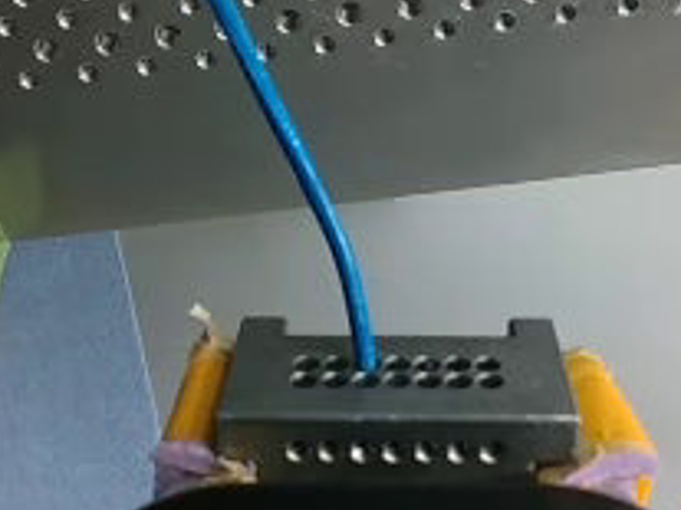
From this vantage point, how far off is the point at (x=8, y=333)?
[a] 871 millimetres [b] 544 millimetres
=> [b]
Depth reading at the point at (x=281, y=271)?
[a] 545 millimetres [b] 354 millimetres
=> [a]
How far is the point at (x=350, y=360) from where the picture was taken?
[a] 220 millimetres [b] 130 millimetres [c] 370 millimetres [d] 623 millimetres
=> [b]
